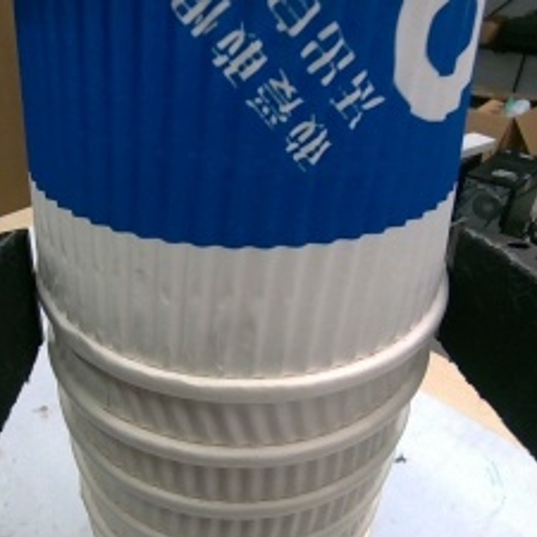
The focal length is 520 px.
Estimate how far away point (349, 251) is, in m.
0.061
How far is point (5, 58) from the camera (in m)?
1.812
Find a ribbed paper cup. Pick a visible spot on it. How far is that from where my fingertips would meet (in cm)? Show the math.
Where the fingertips would meet: pixel (238, 325), depth ≈ 11.2 cm
Ribbed paper cup: pixel (244, 125), depth ≈ 5.4 cm
Forward = object depth - fingertip depth = 5.4 - 11.2 = -5.8 cm
Right of the fingertips ≈ -0.4 cm
Down from the fingertips ≈ -2.5 cm
Distance = √(forward² + right² + down²) = √((-5.8)² + (-0.4)² + (-2.5)²) = 6.3 cm
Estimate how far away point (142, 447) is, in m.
0.076
